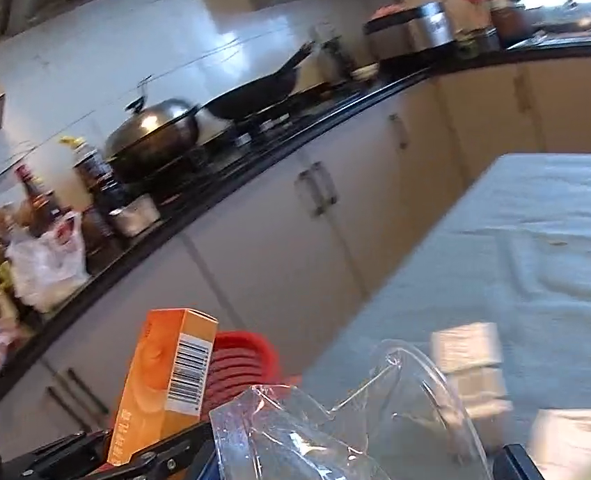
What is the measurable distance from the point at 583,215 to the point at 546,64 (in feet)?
3.67

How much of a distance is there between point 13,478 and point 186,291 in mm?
734

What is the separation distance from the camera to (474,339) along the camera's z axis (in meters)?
0.24

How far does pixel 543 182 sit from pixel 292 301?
744 millimetres

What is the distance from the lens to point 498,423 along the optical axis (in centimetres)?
18.9

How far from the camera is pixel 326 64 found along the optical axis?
70.07 inches

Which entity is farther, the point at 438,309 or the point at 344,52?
the point at 344,52

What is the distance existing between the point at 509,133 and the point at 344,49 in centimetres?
86.6

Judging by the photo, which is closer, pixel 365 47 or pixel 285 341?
pixel 285 341

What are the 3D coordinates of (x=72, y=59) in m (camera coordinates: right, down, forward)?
(-0.738, -0.626, 1.179)

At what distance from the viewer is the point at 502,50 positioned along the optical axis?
126.6cm

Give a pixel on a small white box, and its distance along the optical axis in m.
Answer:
(470,378), 0.213 m

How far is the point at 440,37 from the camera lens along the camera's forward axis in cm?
144.9

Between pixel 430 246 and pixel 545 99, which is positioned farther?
pixel 545 99

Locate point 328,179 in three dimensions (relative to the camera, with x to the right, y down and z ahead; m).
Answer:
(0.088, -0.167, 1.168)

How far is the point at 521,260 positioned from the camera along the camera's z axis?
340 millimetres

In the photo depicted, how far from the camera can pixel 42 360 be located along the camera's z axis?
68.7 centimetres

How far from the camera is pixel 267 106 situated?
130.6 cm

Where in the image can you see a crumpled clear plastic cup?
(361, 472)
